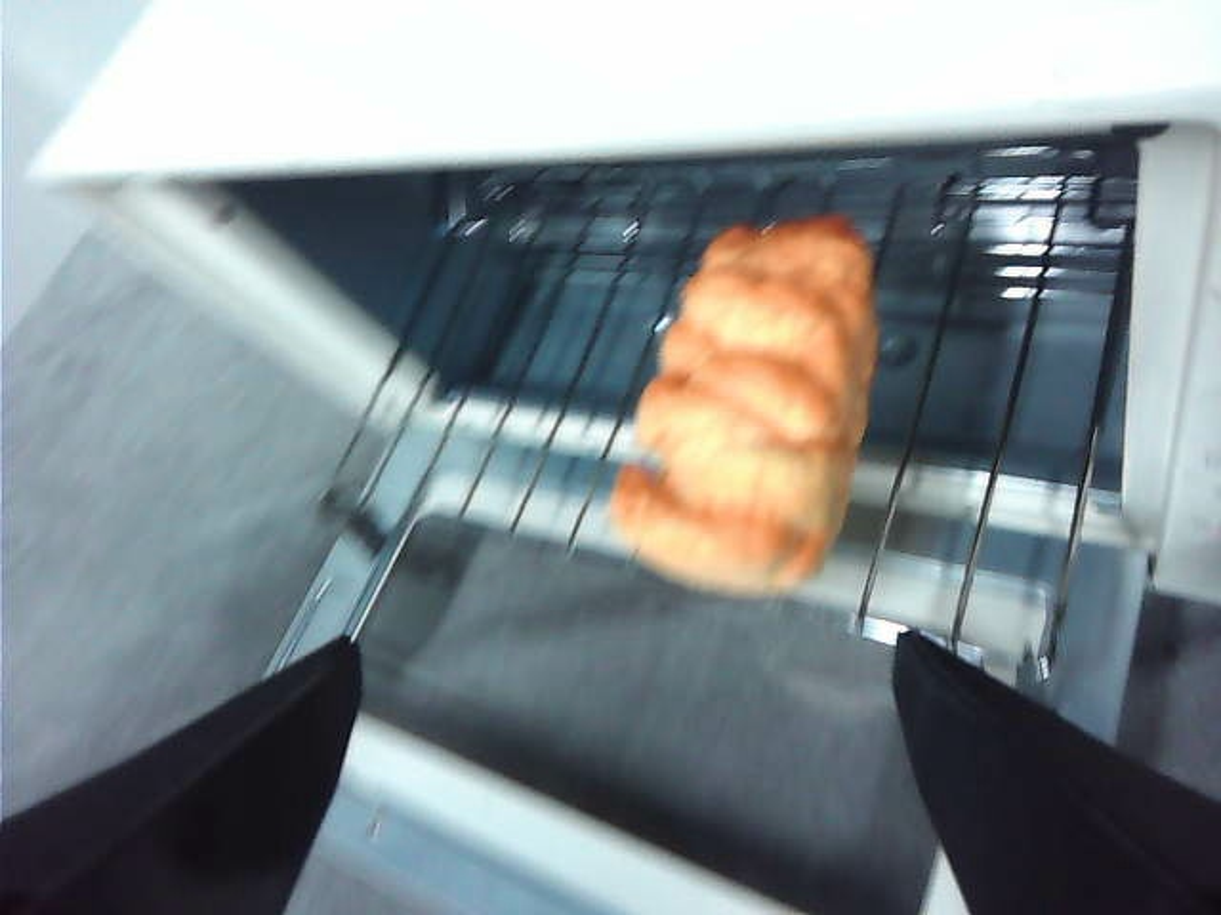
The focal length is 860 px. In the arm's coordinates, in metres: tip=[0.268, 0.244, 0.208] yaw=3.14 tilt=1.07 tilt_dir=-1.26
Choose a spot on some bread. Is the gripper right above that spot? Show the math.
Bread: at (754, 412)
Where the gripper would land: (922, 874)
Gap right in the image: about 0.005 m (measured in the arm's xy plane; from this camera angle, the point appears left of the landing spot)
Gap up in the image: about 0.082 m
Image right, in the arm's axes = (cos(yaw), sin(yaw)) = (cos(3.14), sin(3.14)) = (-1.000, 0.002)
Image up, in the arm's axes = (-sin(yaw), cos(yaw)) = (-0.002, -1.000)
Move = gap right * image right + gap up * image up = 0.005 * (-1.000, 0.002) + 0.082 * (-0.002, -1.000) = (-0.005, -0.082) m
Target = tip + move = (0.268, 0.244) + (-0.005, -0.082) = (0.263, 0.162) m
Distance to move = sqrt((-0.005)^2 + (-0.082)^2) = 0.082 m
Lined up (within 0.02 m)? 0.082 >= 0.02, so no
